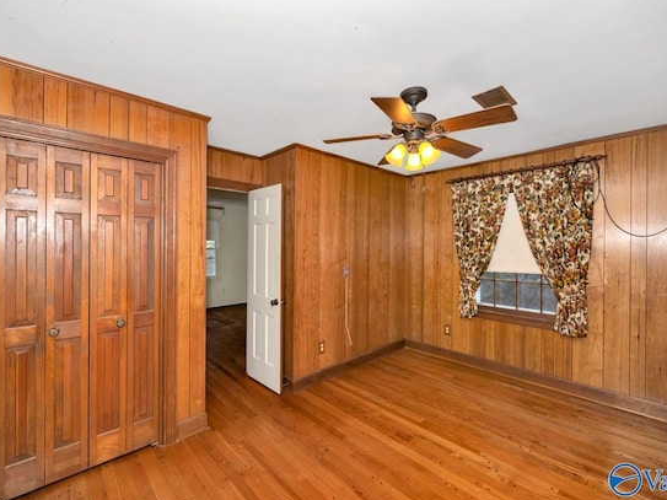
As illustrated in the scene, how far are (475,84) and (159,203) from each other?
7.70ft

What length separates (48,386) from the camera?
2.01m

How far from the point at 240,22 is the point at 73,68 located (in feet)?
3.87

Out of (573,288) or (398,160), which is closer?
(398,160)

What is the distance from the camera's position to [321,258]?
3496mm

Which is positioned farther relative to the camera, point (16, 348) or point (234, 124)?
point (234, 124)

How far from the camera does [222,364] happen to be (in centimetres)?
400

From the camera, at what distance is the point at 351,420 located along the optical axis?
273 centimetres

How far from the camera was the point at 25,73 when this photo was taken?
188 cm

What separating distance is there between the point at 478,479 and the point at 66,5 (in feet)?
11.1

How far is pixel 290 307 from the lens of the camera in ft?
11.0

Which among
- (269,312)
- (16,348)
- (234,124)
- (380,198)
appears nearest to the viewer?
(16,348)

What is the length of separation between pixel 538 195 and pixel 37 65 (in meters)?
4.22

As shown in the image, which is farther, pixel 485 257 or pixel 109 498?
pixel 485 257

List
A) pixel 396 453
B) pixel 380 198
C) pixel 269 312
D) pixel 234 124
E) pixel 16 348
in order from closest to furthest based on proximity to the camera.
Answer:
pixel 16 348
pixel 396 453
pixel 234 124
pixel 269 312
pixel 380 198

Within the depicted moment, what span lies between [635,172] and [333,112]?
9.23 ft

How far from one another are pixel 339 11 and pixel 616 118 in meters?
2.57

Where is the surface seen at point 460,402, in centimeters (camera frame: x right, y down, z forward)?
(123, 147, 301)

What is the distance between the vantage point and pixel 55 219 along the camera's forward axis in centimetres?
201

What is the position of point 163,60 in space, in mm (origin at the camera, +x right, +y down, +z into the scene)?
(-955, -1072, 1791)

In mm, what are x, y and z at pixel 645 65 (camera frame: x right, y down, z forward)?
(1813, -1070, 1750)

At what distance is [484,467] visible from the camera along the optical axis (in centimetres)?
214

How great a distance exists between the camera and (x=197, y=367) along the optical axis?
8.38 ft
